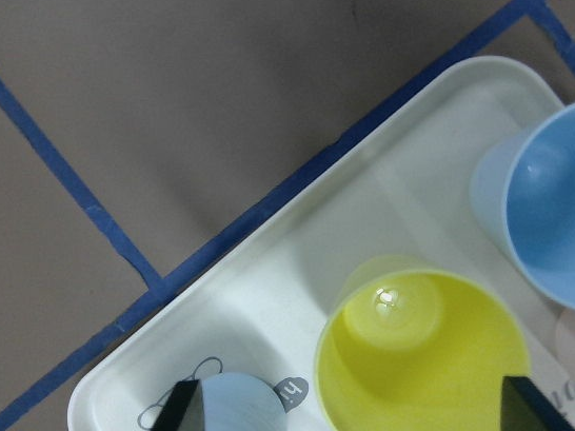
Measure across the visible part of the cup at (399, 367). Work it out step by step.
Physical span ≈ 8.2 cm
Edges: (315, 367), (529, 367)
Span in the image = 529 - 315 = 214 px
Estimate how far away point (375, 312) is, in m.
0.23
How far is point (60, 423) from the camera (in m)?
0.26
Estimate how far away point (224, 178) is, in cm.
24.4
